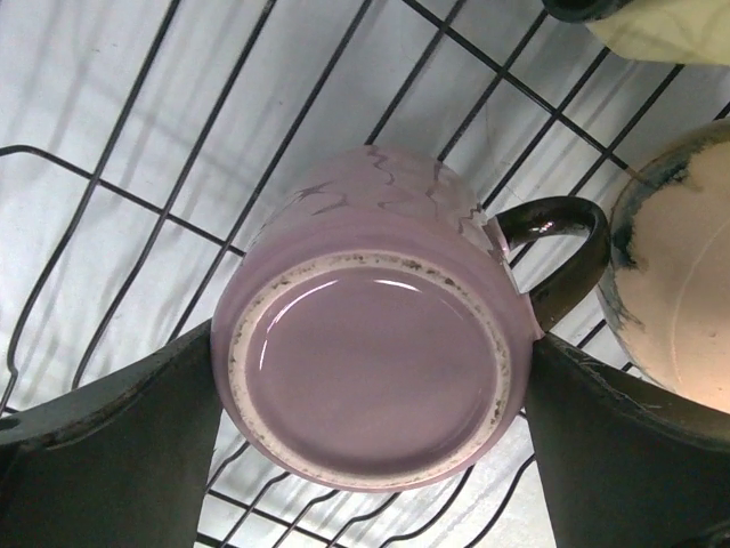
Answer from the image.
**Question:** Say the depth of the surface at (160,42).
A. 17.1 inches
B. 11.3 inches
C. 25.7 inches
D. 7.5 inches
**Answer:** D

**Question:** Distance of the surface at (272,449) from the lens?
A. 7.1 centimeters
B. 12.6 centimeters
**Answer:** B

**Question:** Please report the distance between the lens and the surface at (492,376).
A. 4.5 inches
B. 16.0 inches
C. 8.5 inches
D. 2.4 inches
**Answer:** A

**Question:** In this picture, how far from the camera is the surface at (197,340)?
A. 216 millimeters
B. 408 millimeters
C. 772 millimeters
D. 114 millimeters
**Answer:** D

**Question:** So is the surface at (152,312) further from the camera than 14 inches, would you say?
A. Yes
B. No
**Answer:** B

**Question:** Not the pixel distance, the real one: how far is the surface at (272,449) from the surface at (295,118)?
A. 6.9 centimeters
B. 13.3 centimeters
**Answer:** B

